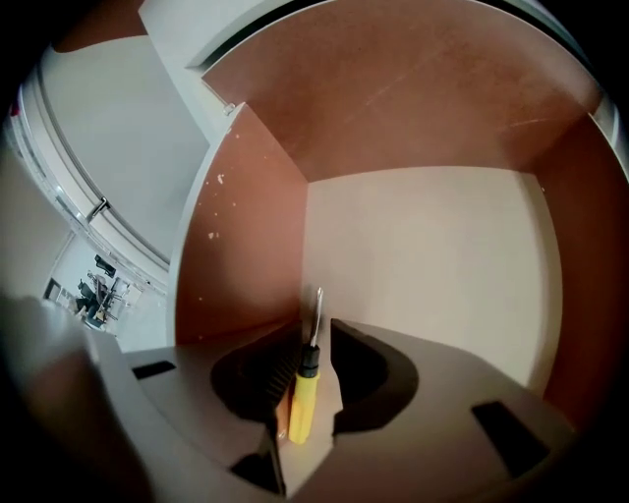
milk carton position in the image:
No milk carton in this image
pixel of the open drawer:
(423, 247)
